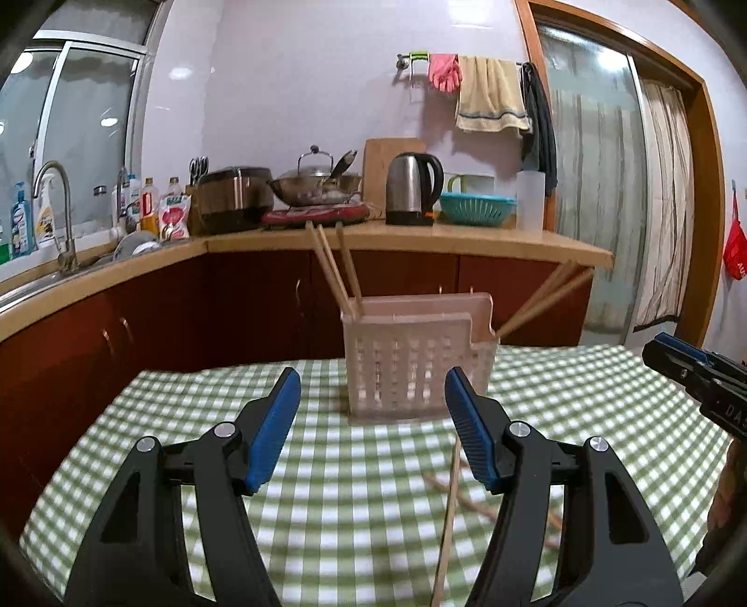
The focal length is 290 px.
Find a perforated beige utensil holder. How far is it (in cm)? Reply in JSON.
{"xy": [403, 346], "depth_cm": 29.9}
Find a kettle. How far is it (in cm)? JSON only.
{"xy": [413, 194], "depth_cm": 80.0}
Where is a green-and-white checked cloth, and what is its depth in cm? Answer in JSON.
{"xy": [346, 521], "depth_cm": 20.5}
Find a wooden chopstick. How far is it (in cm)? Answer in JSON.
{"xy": [452, 506], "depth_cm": 21.3}
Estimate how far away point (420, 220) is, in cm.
81.5
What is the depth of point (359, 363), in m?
0.31
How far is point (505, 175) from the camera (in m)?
1.02
